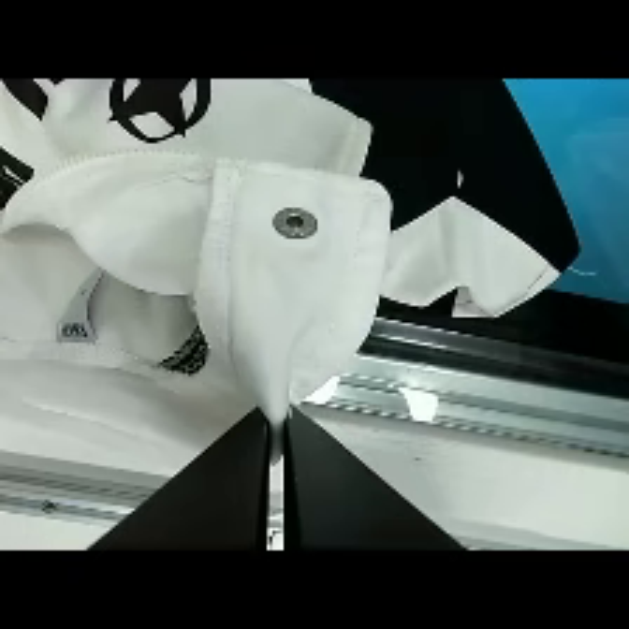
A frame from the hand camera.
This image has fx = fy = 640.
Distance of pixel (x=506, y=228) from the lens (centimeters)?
34.2 centimeters
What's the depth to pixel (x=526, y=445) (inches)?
16.5 inches
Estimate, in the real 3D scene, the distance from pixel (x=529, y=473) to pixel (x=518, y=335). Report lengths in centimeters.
10.1 centimeters
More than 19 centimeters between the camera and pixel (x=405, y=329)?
yes
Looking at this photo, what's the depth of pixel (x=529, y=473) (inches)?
16.8 inches
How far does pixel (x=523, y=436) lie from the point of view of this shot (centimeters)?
41.8 centimeters
